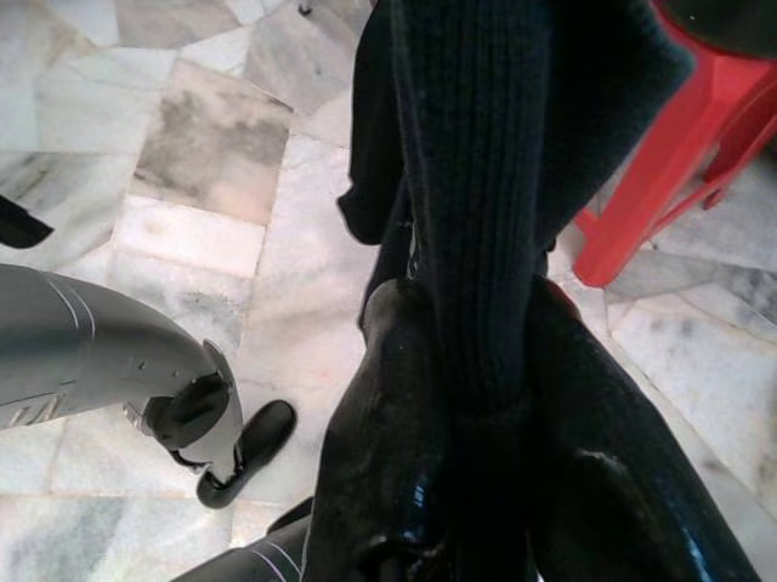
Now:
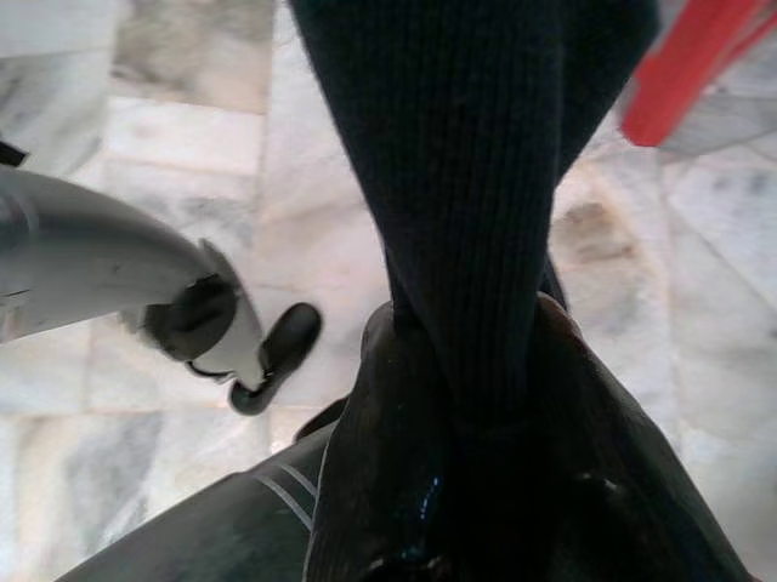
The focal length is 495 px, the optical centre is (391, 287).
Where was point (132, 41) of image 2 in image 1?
[157, 151]
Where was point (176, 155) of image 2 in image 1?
[180, 252]
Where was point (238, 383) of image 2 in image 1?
[210, 475]
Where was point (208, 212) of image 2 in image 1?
[202, 307]
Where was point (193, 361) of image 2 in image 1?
[180, 450]
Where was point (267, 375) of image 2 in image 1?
[238, 468]
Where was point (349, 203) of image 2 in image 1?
[332, 311]
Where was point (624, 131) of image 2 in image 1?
[576, 273]
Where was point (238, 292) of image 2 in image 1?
[230, 389]
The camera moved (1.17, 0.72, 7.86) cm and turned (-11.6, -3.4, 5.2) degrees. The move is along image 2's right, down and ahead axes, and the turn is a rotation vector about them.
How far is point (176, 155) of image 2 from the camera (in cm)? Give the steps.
Same point in image 1: (180, 252)
Lens distortion: small
Corrected for the turn = (180, 252) rotated by (11.6, 3.4, -5.2) degrees = (201, 169)
Parallax in x = 201 - 176 = 25 px
Pixels from centre = 201 - 391 = -190 px
Depth = (focal length * move right - pixels from centre * move ahead) / parallax = (495 * 1.17 - (-190) * 7.86) / 25 = (579.15 - (-1493.4)) / 25 = 2072.55 / 25 = 82.9 cm
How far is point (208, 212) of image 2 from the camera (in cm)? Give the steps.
Same point in image 1: (202, 307)
Lens distortion: small
Corrected for the turn = (202, 307) rotated by (11.6, 3.4, -5.2) degrees = (231, 222)
Parallax in x = 231 - 208 = 23 px
Pixels from centre = 231 - 391 = -160 px
Depth = (focal length * move right - pixels from centre * move ahead) / parallax = (495 * 1.17 - (-160) * 7.86) / 23 = (579.15 - (-1257.6)) / 23 = 1836.75 / 23 = 79.9 cm
